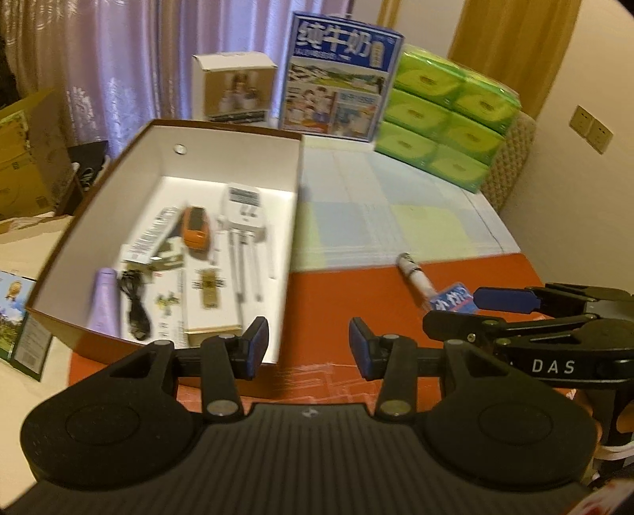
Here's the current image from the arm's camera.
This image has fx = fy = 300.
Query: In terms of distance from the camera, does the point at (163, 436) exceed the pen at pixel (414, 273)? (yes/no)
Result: no
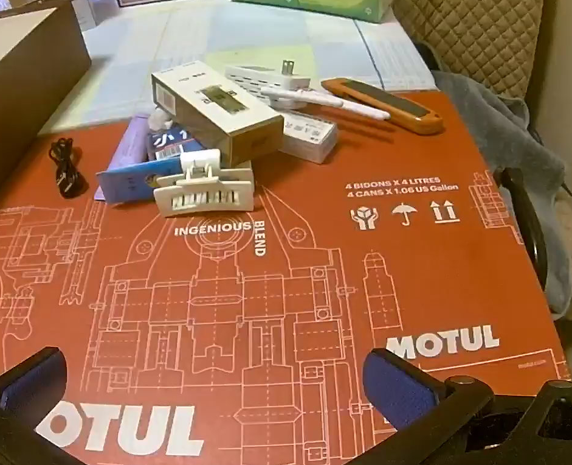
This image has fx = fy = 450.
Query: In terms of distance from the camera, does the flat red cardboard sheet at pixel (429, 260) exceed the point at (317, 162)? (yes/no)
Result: no
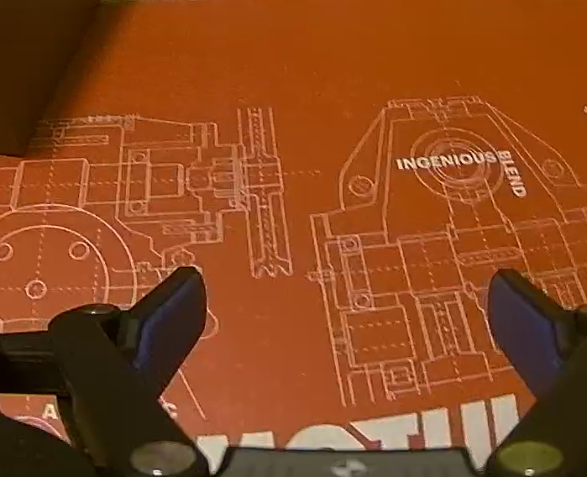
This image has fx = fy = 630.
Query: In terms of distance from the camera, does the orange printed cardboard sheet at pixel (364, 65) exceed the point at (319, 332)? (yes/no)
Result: yes
